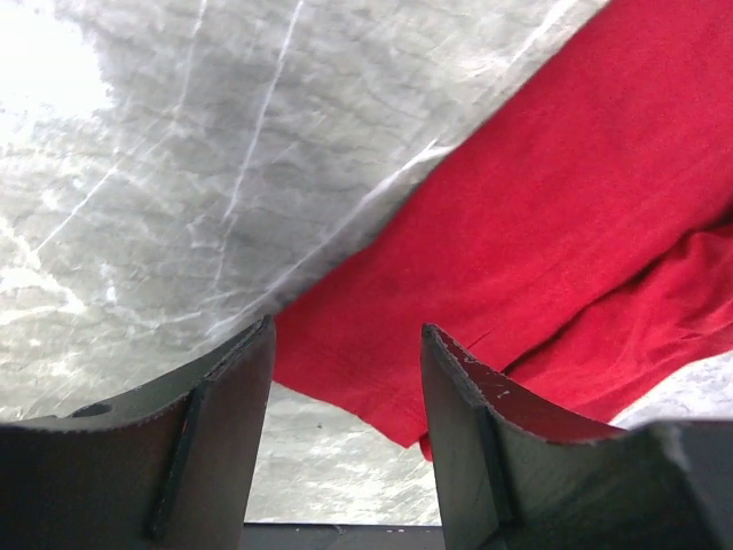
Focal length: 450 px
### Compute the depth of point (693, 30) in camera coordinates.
0.163 meters.

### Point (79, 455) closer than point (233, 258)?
Yes.

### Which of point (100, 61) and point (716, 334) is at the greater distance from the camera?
Point (716, 334).

